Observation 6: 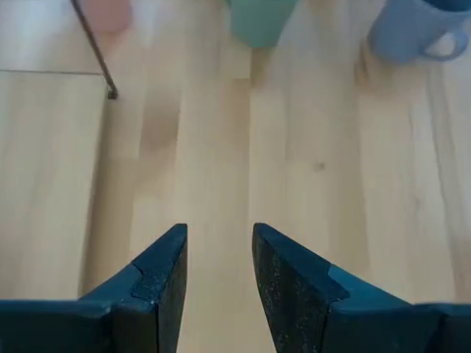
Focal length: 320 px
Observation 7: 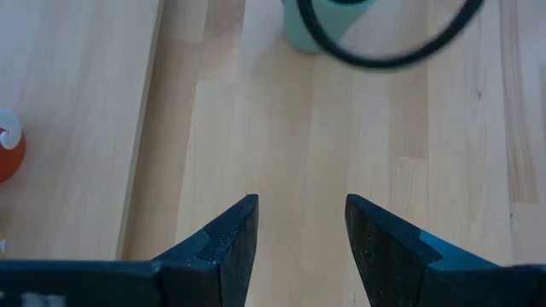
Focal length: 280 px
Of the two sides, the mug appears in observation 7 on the left.
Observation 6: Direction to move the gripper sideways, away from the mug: left.
